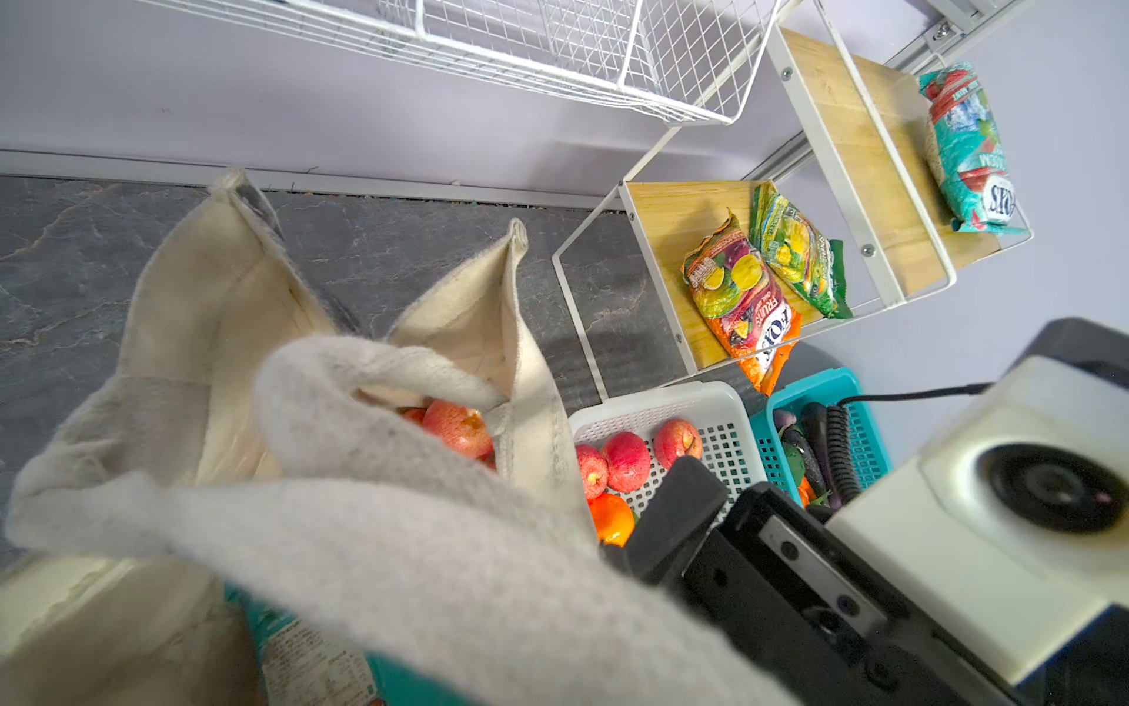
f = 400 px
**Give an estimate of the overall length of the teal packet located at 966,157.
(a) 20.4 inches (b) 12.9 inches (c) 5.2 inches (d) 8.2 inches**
c

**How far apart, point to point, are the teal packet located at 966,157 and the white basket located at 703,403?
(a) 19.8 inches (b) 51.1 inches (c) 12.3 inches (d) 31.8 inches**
c

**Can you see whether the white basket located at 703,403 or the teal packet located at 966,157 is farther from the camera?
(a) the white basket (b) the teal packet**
a

